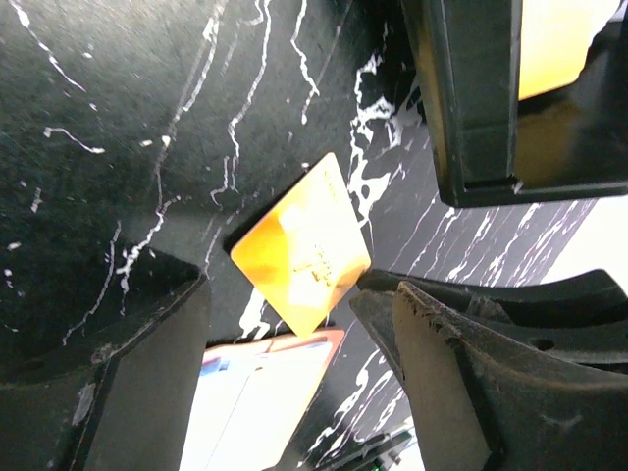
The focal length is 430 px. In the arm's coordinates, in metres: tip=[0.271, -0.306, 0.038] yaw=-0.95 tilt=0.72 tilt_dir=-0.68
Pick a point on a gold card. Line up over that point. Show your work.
Gold card: at (301, 257)
Where the gripper would land: (261, 257)
Gap right in the picture ≈ 0.020 m
Gap up in the picture ≈ -0.012 m
Picture right, in the arm's axes = (cos(yaw), sin(yaw)) = (cos(-0.95), sin(-0.95)) = (0.582, -0.813)
Picture up, in the arm's axes = (-sin(yaw), cos(yaw)) = (0.813, 0.582)
Move = gap right × picture right + gap up × picture up = 0.020 × (0.582, -0.813) + (-0.012) × (0.813, 0.582) = (0.002, -0.023) m
Target = tip + move = (0.271, -0.306) + (0.002, -0.023) = (0.273, -0.329) m
Length of the move = √(0.002² + (-0.023)²) = 0.023 m
Lined up before the move (within 0.02 m)? 0.023 ≥ 0.02, so no
